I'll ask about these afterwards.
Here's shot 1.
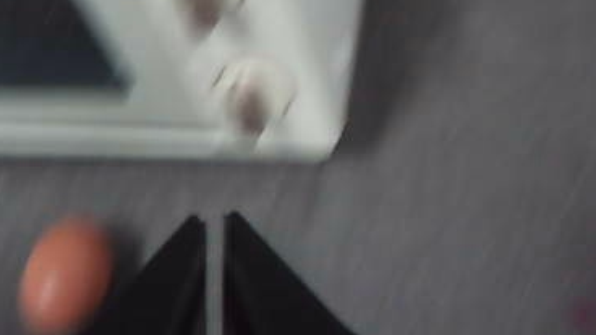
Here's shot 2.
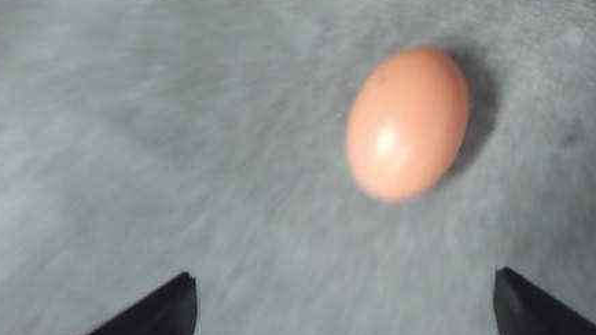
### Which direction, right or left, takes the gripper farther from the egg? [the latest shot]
left

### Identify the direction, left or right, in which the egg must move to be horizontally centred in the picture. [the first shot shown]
right

